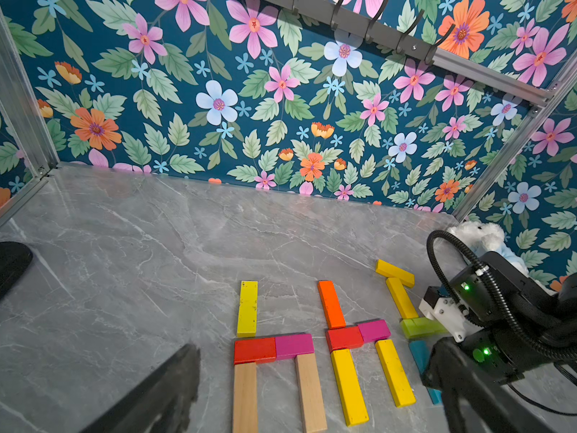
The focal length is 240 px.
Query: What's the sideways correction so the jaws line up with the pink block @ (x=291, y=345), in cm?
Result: left 4.8 centimeters
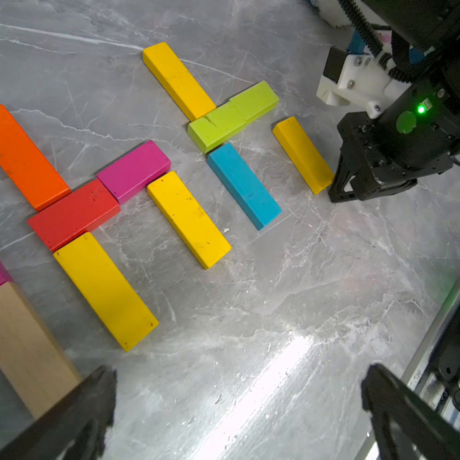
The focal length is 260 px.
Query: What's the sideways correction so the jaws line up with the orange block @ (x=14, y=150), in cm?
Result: left 18.8 centimeters
